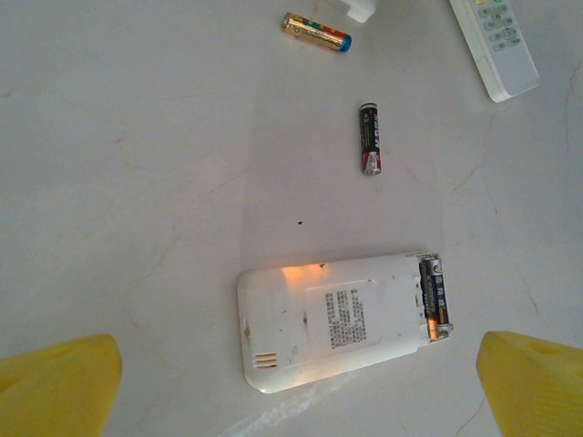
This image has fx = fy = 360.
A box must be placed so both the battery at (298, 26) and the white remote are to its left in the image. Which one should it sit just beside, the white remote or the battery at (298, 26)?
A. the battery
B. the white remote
B.
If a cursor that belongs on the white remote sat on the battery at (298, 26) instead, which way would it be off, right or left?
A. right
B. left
B.
